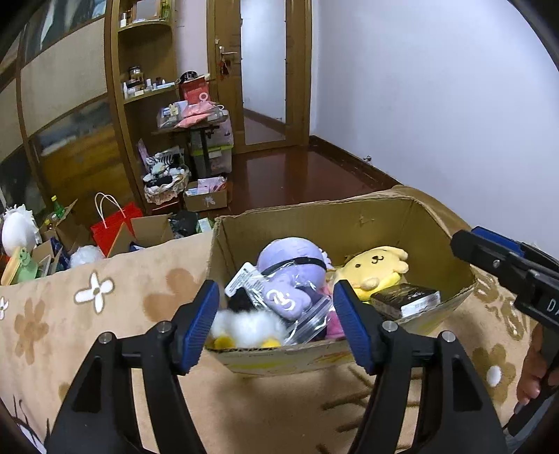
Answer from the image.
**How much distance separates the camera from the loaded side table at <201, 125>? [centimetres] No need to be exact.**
about 92 cm

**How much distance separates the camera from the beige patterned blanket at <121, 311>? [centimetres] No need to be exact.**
about 23 cm

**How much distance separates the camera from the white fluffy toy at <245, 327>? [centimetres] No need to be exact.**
about 14 cm

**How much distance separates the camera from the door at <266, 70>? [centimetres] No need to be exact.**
about 151 cm

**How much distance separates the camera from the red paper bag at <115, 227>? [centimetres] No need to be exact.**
about 63 cm

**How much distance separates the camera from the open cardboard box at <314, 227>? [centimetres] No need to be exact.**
about 25 cm

